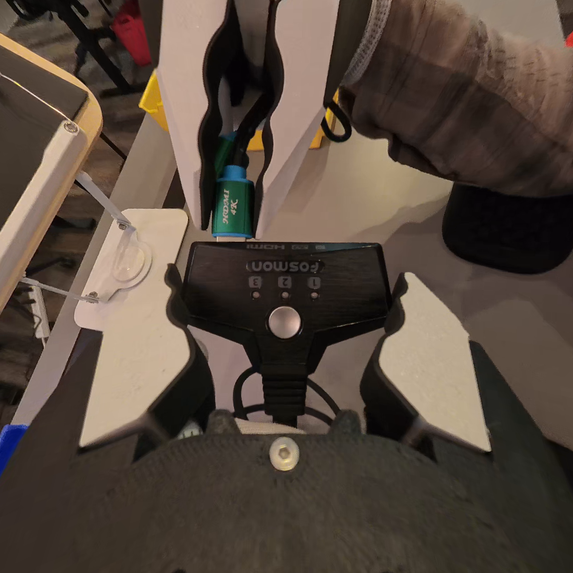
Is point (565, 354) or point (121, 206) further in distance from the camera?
point (121, 206)

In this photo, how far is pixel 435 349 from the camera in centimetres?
7.6

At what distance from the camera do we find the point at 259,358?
0.359 feet

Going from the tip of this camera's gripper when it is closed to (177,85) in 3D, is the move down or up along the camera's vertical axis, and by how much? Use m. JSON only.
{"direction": "up", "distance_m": 0.071}

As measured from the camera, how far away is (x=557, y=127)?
7.78 inches

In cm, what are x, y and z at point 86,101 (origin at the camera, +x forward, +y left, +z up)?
(29.1, 24.2, 22.4)

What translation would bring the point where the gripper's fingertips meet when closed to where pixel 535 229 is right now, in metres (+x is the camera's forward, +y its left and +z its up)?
(0.127, -0.278, 0.054)

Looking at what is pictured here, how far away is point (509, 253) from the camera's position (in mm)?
269

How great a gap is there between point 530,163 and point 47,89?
50.6cm

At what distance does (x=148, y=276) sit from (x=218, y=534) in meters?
0.420

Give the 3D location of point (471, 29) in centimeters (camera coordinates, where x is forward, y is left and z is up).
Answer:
(16.9, -13.0, 18.0)

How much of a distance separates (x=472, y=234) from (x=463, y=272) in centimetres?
4.6

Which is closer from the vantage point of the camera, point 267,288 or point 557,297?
point 267,288

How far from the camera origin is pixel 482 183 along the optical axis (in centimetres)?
24.9

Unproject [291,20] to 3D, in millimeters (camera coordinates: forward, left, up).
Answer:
(97, -2, 107)

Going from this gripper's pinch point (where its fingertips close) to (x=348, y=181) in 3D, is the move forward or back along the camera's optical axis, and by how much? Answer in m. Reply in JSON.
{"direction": "forward", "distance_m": 0.225}

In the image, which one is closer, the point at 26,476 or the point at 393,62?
the point at 26,476

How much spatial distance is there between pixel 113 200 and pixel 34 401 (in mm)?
371

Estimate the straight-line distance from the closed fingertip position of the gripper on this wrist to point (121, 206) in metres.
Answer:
0.486

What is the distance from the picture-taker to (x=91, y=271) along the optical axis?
1.411ft

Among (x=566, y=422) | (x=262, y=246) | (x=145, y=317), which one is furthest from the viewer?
(x=566, y=422)

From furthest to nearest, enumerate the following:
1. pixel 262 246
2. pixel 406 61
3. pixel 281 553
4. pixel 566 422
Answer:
pixel 566 422 > pixel 406 61 > pixel 262 246 > pixel 281 553

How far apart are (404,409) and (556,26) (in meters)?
0.647

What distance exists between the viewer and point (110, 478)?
4.9 centimetres

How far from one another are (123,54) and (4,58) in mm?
3022

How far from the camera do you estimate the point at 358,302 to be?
0.357 ft

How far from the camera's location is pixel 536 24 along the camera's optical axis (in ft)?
1.233
